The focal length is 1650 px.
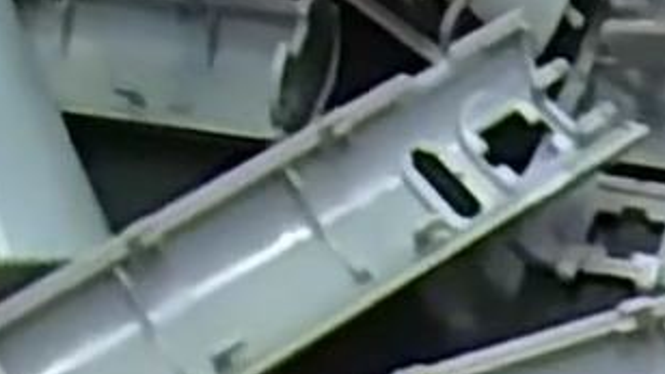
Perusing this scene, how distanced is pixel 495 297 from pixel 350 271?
3.6 centimetres

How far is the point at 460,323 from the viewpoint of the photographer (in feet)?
0.956

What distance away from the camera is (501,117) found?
278 millimetres

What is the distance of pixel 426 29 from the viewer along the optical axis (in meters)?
0.293

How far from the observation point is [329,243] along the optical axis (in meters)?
0.266

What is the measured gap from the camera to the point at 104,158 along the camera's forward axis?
301 millimetres

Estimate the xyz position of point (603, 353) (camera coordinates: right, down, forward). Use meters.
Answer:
(0.041, 0.025, 0.247)

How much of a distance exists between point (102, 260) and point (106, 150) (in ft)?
0.161

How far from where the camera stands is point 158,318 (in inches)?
10.27

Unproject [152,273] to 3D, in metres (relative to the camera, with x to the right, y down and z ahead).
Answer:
(-0.028, 0.014, 0.263)

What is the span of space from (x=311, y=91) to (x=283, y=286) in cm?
6.2

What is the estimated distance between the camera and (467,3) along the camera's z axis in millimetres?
284

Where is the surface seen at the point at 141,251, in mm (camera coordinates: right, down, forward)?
(-29, 10, 257)

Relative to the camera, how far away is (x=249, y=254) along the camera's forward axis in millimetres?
266

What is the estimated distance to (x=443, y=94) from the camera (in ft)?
0.904
